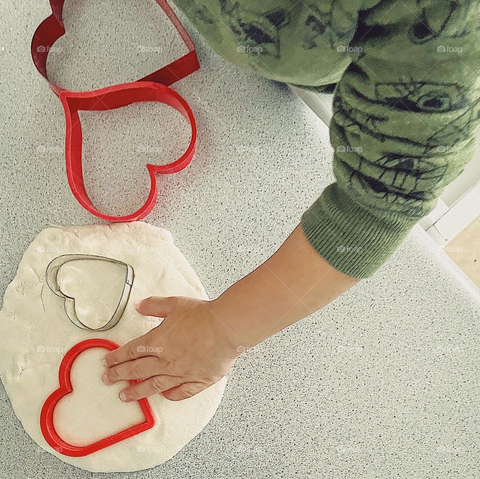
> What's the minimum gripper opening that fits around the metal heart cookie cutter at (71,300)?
Roughly 6.3 cm.
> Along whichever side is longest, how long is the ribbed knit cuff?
Roughly 6.1 cm.
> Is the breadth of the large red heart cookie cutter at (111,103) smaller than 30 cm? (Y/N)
Y.
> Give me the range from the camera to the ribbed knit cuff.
Roughly 41.9 cm.
